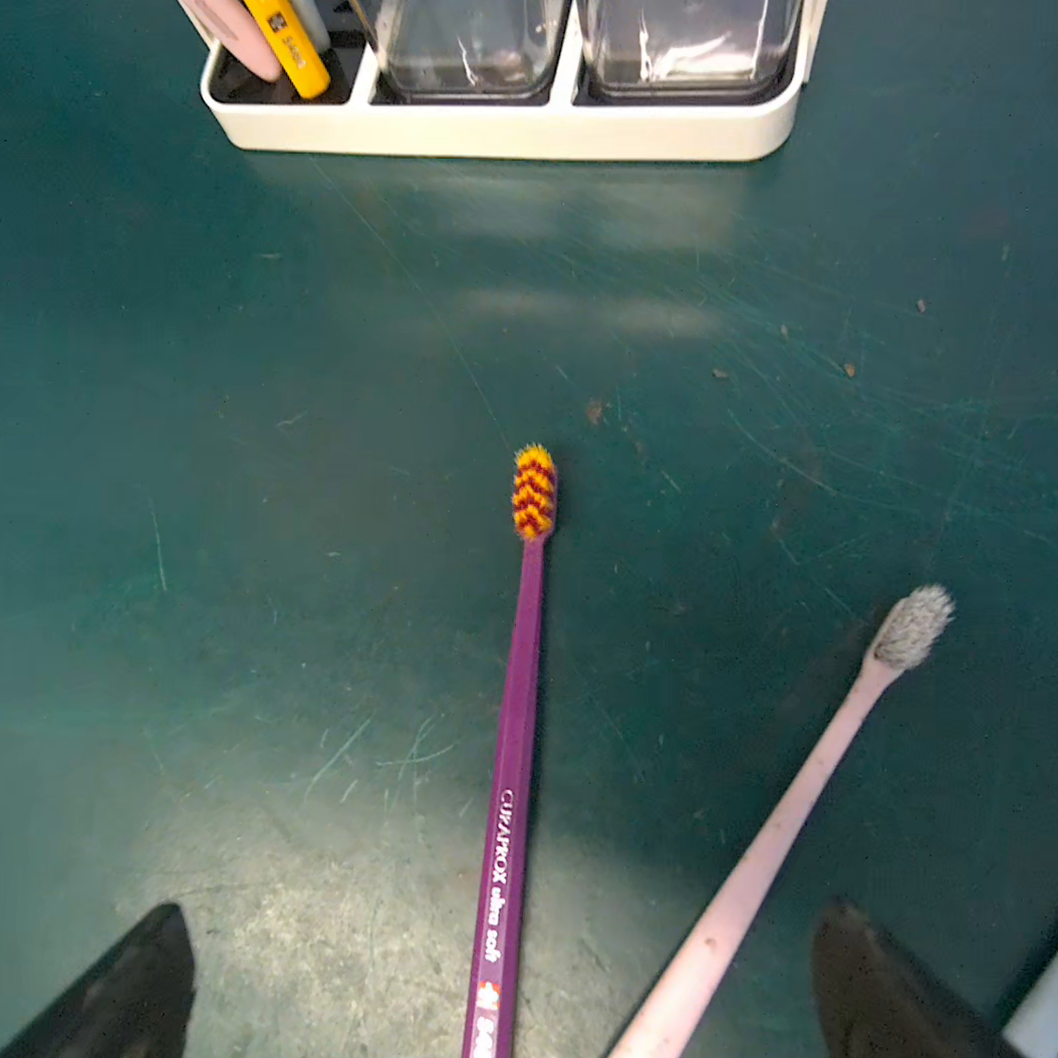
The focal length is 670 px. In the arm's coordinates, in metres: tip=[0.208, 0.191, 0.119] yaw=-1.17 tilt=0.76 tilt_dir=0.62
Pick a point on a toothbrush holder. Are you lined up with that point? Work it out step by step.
Toothbrush holder: at (503, 137)
Going straight down, the gripper lands at: (569, 855)
Offset right in the image ~ -0.018 m
Offset up in the image ~ 0.235 m
Image right, in the arm's axes = (cos(yaw), sin(yaw)) = (cos(-1.17), sin(-1.17)) = (0.390, -0.921)
Image up, in the arm's axes = (-sin(yaw), cos(yaw)) = (0.921, 0.390)
Move = offset right * image right + offset up * image up = -0.018 * (0.390, -0.921) + 0.235 * (0.921, 0.390) = (0.209, 0.108) m
Target = tip + move = (0.208, 0.191) + (0.209, 0.108) = (0.417, 0.299) m
Distance to move = sqrt(0.209**2 + 0.108**2) = 0.235 m
Lined up (within 0.02 m)? 0.235 >= 0.02, so no
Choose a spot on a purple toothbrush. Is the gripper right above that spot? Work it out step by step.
Purple toothbrush: at (513, 815)
Going straight down, the gripper lands at: (569, 855)
Offset right in the image ~ -0.016 m
Offset up in the image ~ 0.010 m
Image right, in the arm's axes = (cos(yaw), sin(yaw)) = (cos(-1.17), sin(-1.17)) = (0.390, -0.921)
Image up, in the arm's axes = (-sin(yaw), cos(yaw)) = (0.921, 0.390)
Move = offset right * image right + offset up * image up = -0.016 * (0.390, -0.921) + 0.010 * (0.921, 0.390) = (0.003, 0.019) m
Target = tip + move = (0.208, 0.191) + (0.003, 0.019) = (0.211, 0.210) m
Distance to move = sqrt(0.003**2 + 0.019**2) = 0.019 m
Lined up (within 0.02 m)? 0.019 < 0.02, so yes
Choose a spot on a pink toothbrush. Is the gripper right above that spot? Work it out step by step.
Pink toothbrush: at (752, 887)
Going straight down, the gripper lands at: (569, 855)
Offset right in the image ~ 0.051 m
Offset up in the image ~ -0.006 m
Image right, in the arm's axes = (cos(yaw), sin(yaw)) = (cos(-1.17), sin(-1.17)) = (0.390, -0.921)
Image up, in the arm's axes = (-sin(yaw), cos(yaw)) = (0.921, 0.390)
Move = offset right * image right + offset up * image up = 0.051 * (0.390, -0.921) + (-0.006) * (0.921, 0.390) = (0.014, -0.049) m
Target = tip + move = (0.208, 0.191) + (0.014, -0.049) = (0.222, 0.142) m
Distance to move = sqrt(0.014**2 + (-0.049)**2) = 0.051 m
Lined up (within 0.02 m)? 0.051 >= 0.02, so no
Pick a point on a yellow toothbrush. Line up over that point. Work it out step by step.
Yellow toothbrush: at (288, 46)
Going straight down, the gripper lands at: (569, 855)
Offset right in the image ~ -0.094 m
Offset up in the image ~ 0.265 m
Image right, in the arm's axes = (cos(yaw), sin(yaw)) = (cos(-1.17), sin(-1.17)) = (0.390, -0.921)
Image up, in the arm's axes = (-sin(yaw), cos(yaw)) = (0.921, 0.390)
Move = offset right * image right + offset up * image up = -0.094 * (0.390, -0.921) + 0.265 * (0.921, 0.390) = (0.207, 0.190) m
Target = tip + move = (0.208, 0.191) + (0.207, 0.190) = (0.415, 0.381) m
Distance to move = sqrt(0.207**2 + 0.190**2) = 0.281 m
Already lined up (within 0.02 m)? 0.281 >= 0.02, so no
